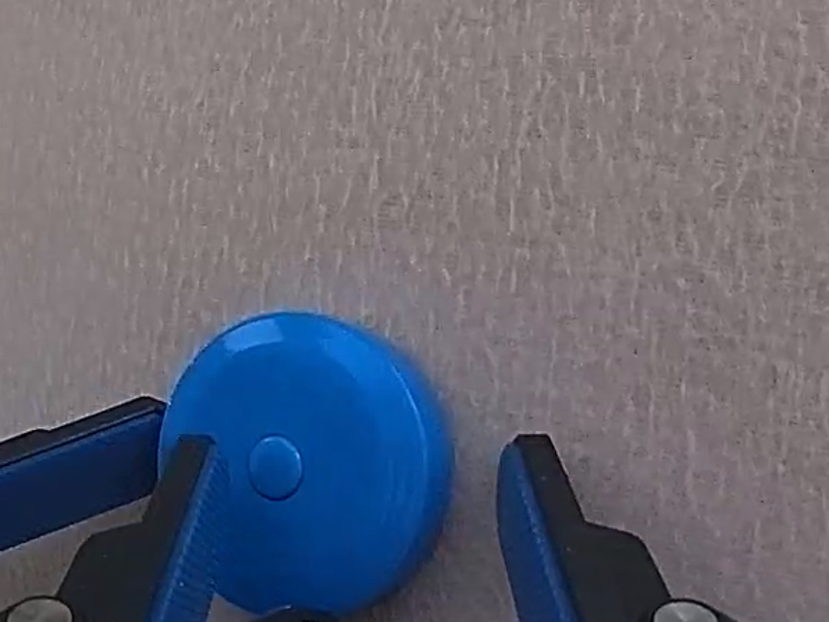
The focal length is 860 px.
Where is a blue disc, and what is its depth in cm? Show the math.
Location: (327, 430)
Edges: (253, 317), (371, 601)
Size in the image = √((371 - 253)² + (601 - 317)²) = 308 px
Actual size ≈ 4.7 cm
Distance = focal length × actual size / size in the image = 860 × 4.7 / 308 = 13.1 cm
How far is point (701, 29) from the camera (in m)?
0.124
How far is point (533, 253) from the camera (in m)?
0.130
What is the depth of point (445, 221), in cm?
13.8
